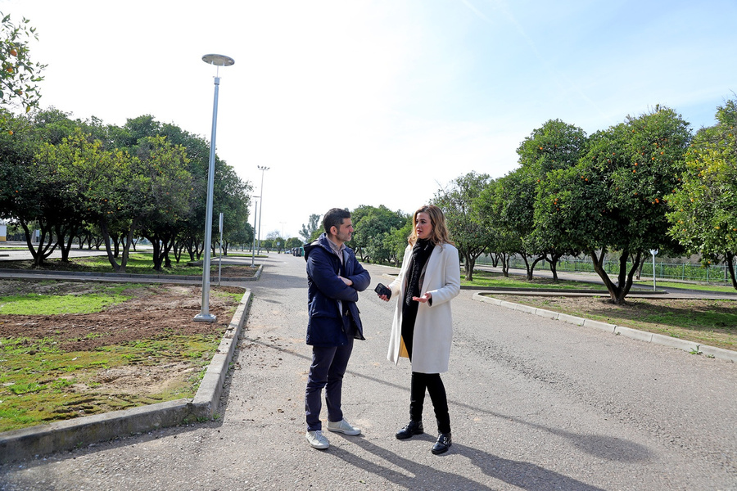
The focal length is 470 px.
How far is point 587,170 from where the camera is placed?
521 inches

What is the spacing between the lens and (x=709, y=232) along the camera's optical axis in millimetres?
9359

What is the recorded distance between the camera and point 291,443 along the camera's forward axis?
3607mm

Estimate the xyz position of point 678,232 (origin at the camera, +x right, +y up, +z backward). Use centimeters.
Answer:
(674, 28, -1029)

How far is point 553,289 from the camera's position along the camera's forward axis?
66.5 ft

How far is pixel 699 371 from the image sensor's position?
652 cm

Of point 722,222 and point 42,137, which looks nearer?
point 722,222

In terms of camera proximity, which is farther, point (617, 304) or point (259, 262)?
point (259, 262)

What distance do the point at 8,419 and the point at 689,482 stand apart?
4830 mm

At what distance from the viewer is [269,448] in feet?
11.6

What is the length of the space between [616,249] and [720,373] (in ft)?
24.9

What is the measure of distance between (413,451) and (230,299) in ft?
33.1

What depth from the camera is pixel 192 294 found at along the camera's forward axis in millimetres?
13688

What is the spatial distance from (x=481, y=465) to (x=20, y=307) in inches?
401

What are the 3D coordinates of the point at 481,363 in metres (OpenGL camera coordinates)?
(1.53, -1.60, -6.39)

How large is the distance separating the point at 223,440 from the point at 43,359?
319 centimetres

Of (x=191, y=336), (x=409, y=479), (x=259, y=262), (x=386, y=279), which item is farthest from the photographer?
(x=259, y=262)

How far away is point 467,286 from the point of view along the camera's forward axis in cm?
2098

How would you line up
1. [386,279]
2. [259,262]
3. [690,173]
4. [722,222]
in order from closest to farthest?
1. [722,222]
2. [690,173]
3. [386,279]
4. [259,262]

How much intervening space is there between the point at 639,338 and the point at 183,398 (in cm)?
826

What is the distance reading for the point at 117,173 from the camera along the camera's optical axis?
63.7 feet

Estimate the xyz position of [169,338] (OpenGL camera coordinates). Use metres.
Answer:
(-2.96, -1.38, -7.02)

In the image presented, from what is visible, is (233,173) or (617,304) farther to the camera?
(233,173)
